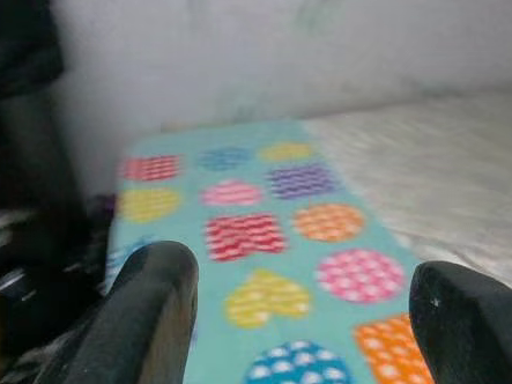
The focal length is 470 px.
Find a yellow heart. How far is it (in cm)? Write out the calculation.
Position in the image: (267, 294)
Opposite edges: (226, 306), (303, 287)
Size in pixels = sqrt((303 - 226)^2 + (306 - 287)^2) = 79 px
Actual size: about 11.7 cm
Distance = focal length * actual size / size in pixels = 470 * 11.7 / 79 = 69.6 cm
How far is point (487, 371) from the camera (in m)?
0.070
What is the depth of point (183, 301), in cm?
8.7
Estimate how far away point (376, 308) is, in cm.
65.6
